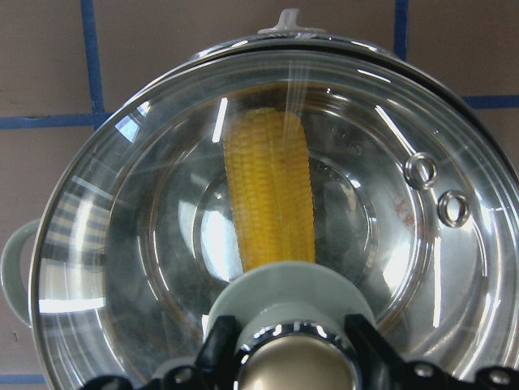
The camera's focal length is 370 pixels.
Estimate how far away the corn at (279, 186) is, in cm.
22.2
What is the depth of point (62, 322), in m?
0.190
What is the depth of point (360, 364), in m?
0.134
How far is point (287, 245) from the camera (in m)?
0.222
